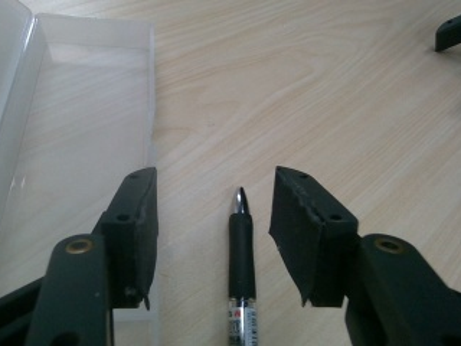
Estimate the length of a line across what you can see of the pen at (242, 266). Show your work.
Real size ≈ 1.0 cm
Endpoints: (229, 266), (252, 266)
Size in the image = 252 − 229 = 23 px
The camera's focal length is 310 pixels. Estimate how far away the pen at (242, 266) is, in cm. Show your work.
Depth = focal length × real size ÷ size in the image = 310 × 1.0 ÷ 23 = 13.5 cm
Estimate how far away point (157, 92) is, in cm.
19.5
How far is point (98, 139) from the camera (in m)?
0.17
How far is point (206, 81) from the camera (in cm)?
20.7
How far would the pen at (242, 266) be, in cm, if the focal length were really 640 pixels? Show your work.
Depth = focal length × real size ÷ size in the image = 640 × 1.0 ÷ 23 = 27.8 cm
